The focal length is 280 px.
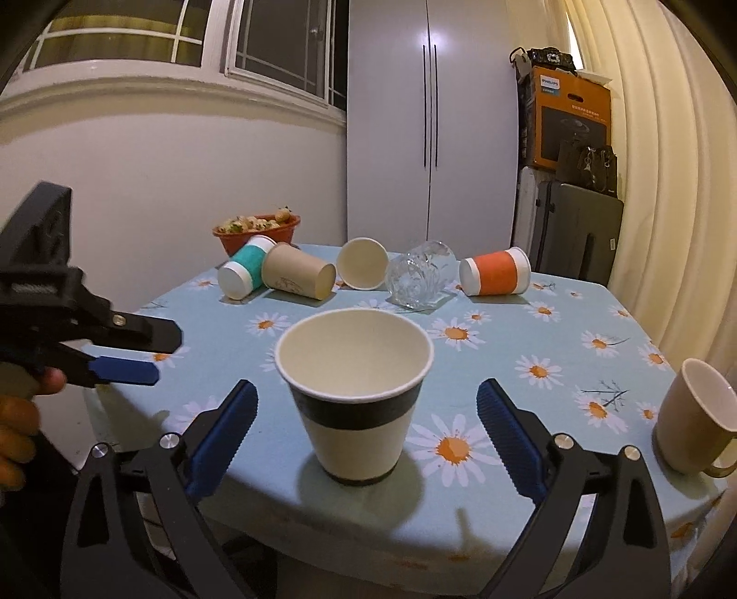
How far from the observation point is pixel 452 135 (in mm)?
1312

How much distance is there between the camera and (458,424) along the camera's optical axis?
0.630ft

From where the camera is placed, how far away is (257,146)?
0.88m

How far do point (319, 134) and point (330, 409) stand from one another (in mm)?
1504

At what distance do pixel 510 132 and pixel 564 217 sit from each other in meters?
0.67

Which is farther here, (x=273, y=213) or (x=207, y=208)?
(x=273, y=213)

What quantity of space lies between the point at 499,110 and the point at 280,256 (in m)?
1.54

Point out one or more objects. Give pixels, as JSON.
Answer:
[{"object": "beige mug", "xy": [694, 425]}, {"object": "glass", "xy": [419, 281]}, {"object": "orange bowl", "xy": [255, 231]}]

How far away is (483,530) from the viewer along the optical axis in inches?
4.47

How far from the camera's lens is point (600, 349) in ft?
0.84

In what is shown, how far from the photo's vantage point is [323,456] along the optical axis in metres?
0.14

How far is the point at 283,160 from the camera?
105.6cm

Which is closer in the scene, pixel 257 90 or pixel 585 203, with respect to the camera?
pixel 257 90

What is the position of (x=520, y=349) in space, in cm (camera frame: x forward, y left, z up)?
(27.3, -16.9, -4.6)

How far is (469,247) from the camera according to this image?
61.69 inches

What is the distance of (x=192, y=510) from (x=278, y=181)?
1209mm

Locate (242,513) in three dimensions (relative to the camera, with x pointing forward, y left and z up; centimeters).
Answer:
(12.8, 7.5, -12.8)

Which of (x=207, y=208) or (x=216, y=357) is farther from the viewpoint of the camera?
(x=207, y=208)
